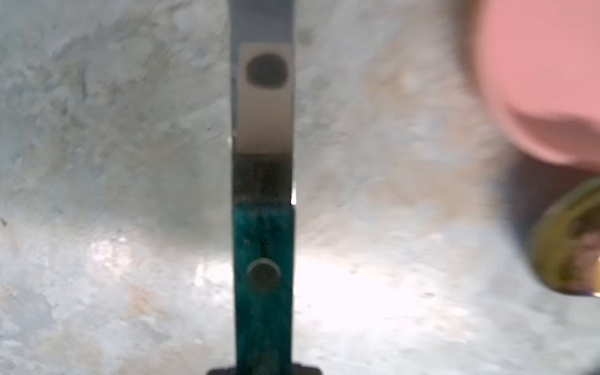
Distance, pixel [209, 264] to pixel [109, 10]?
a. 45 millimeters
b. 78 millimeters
b. 78 millimeters
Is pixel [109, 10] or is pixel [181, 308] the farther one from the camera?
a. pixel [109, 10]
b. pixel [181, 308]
b. pixel [181, 308]
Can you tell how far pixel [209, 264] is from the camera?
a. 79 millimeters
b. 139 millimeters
b. 139 millimeters
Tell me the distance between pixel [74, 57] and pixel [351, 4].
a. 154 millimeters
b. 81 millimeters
b. 81 millimeters
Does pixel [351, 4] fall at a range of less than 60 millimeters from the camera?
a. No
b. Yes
a. No
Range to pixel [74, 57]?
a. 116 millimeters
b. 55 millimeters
a. 116 millimeters
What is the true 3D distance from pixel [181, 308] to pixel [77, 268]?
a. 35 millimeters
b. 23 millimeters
a. 35 millimeters
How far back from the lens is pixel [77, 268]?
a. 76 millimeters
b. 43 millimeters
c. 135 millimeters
c. 135 millimeters
